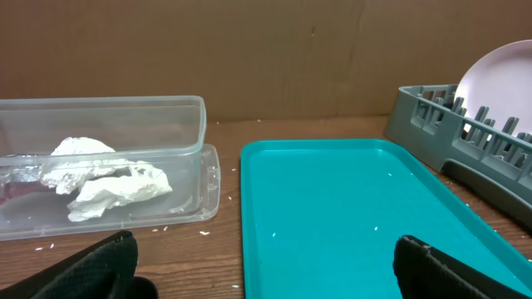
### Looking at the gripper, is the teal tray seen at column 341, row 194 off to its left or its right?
right

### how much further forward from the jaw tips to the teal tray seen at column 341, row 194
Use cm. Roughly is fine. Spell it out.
twenty-six centimetres

